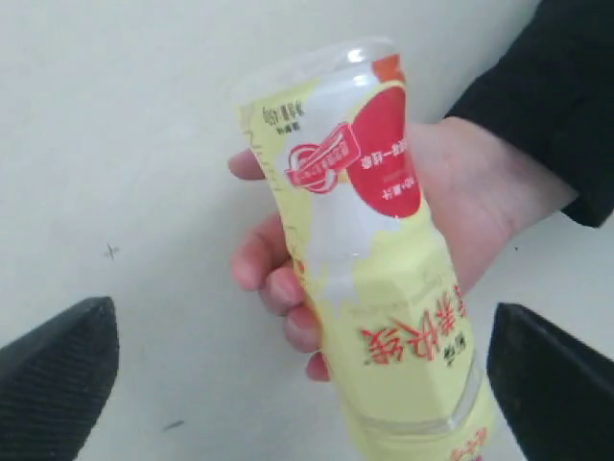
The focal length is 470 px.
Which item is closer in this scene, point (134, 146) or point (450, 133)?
point (450, 133)

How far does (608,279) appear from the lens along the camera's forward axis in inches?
11.15

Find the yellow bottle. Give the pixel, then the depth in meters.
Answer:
(403,327), 0.129 meters

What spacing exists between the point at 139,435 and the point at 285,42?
0.792 ft

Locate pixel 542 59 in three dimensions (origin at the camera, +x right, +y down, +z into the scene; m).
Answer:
(0.107, -0.067, 0.215)

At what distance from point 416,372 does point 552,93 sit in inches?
5.63

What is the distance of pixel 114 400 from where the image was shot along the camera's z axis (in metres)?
0.276

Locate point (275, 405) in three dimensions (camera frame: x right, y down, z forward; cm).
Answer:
(-1.7, 11.6, 28.1)

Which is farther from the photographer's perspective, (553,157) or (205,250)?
(205,250)

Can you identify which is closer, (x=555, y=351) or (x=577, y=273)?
(x=555, y=351)

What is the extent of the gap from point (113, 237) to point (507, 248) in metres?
0.228

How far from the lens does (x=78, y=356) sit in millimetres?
100

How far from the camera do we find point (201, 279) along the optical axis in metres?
0.274

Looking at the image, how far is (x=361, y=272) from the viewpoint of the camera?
128 millimetres

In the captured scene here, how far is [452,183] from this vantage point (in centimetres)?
19.9

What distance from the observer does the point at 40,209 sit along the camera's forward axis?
267mm

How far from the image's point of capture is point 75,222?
0.881ft
